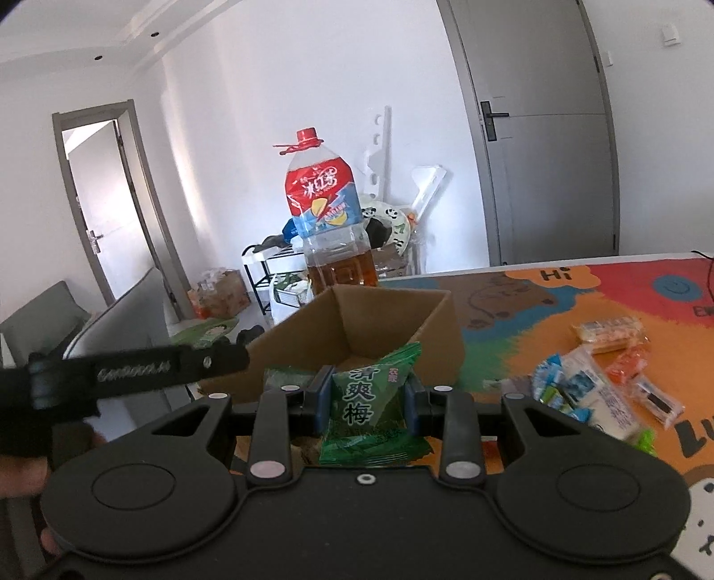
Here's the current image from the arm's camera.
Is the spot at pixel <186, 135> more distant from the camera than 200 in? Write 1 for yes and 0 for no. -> 0
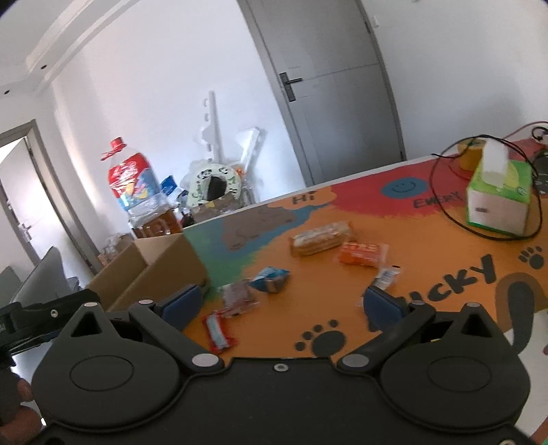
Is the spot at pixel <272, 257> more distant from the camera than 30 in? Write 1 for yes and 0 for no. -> 0
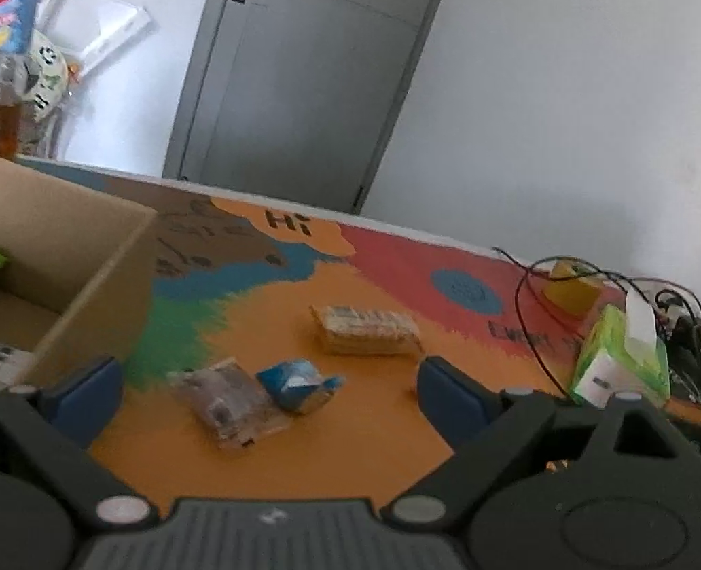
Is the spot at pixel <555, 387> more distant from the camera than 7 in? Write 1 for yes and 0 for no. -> 1
